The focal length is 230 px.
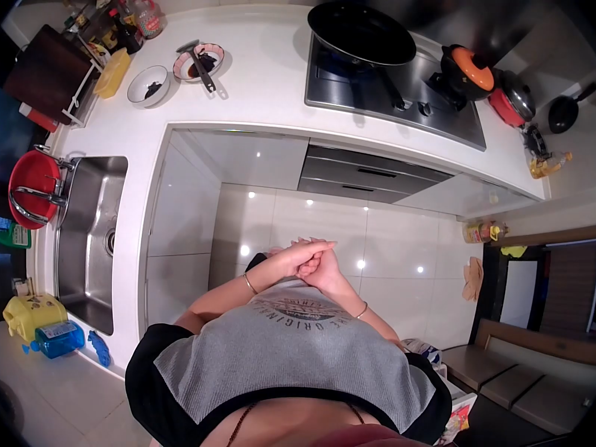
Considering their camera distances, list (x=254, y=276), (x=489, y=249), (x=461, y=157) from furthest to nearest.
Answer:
(x=489, y=249), (x=461, y=157), (x=254, y=276)

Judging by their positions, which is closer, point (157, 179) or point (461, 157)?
point (157, 179)

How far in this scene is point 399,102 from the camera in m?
0.40

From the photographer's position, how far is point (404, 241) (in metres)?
1.47

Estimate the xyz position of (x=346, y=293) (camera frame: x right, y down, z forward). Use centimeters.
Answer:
(9.2, 13.5, 42.0)

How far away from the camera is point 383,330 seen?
39.0 centimetres

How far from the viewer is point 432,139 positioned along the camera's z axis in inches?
24.01

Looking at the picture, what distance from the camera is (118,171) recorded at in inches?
28.57

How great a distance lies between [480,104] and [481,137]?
0.521 ft

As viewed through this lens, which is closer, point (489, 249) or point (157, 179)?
point (157, 179)

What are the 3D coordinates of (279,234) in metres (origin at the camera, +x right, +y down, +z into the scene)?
(-0.115, 0.069, 1.410)

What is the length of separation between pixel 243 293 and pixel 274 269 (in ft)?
0.24

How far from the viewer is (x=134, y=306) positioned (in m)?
0.50

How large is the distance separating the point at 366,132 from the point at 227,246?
3.411 feet

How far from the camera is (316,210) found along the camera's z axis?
1443 mm

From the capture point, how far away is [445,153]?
628 millimetres

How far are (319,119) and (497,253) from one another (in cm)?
222.9

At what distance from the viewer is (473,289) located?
1517mm

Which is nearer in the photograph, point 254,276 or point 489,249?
point 254,276

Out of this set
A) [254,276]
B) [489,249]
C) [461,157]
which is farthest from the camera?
[489,249]

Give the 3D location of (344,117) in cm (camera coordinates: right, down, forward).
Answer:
(13.4, -30.6, 60.5)

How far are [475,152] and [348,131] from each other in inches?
20.34

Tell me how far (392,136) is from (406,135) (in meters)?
0.05
